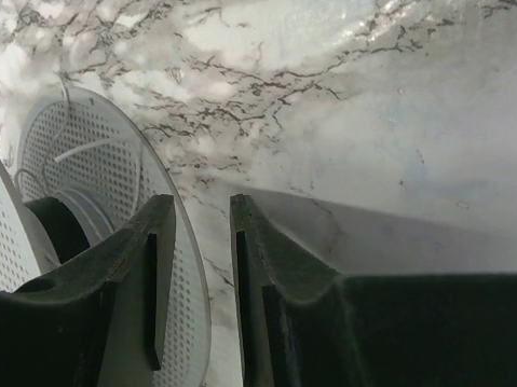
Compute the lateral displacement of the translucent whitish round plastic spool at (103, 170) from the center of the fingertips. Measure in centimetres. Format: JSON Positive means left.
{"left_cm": 5.6}
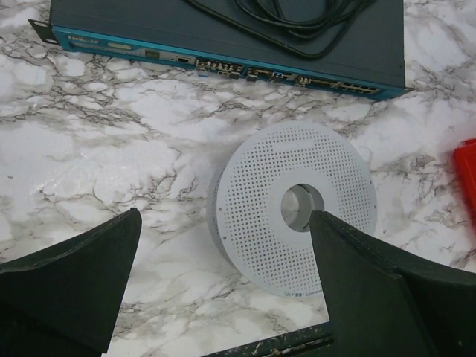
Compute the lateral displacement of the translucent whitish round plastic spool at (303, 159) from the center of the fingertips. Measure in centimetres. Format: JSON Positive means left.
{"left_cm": -7.8}
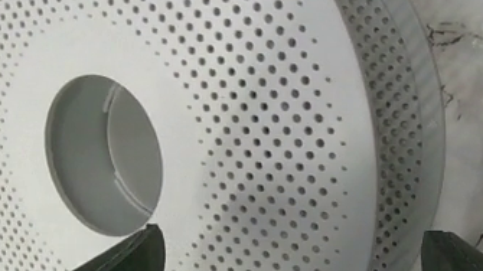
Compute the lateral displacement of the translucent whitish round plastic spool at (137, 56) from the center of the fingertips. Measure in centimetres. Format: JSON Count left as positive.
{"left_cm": 4.9}
